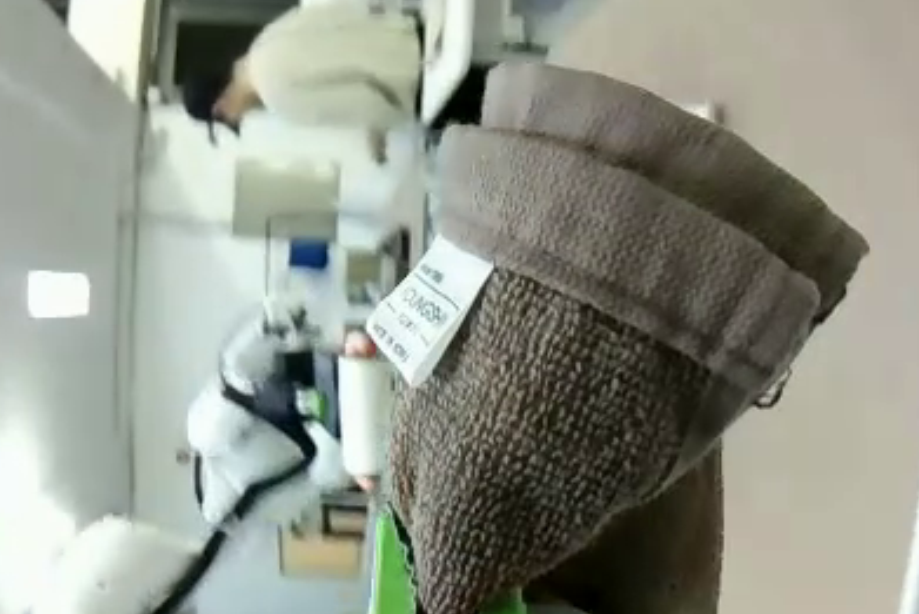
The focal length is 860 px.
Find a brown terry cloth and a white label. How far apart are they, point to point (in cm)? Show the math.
Brown terry cloth: pixel (673, 269), depth ≈ 10.7 cm
White label: pixel (417, 323), depth ≈ 12.3 cm
Difference across the image ≈ 3.4 cm
Depth difference = 12.3 − 10.7 = 1.6 cm
Total distance = √(difference across the image² + depth difference²) = √(3.4² + 1.6²) = 3.8 cm
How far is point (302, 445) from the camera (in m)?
1.04
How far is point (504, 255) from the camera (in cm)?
11.5
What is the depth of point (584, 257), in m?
0.11
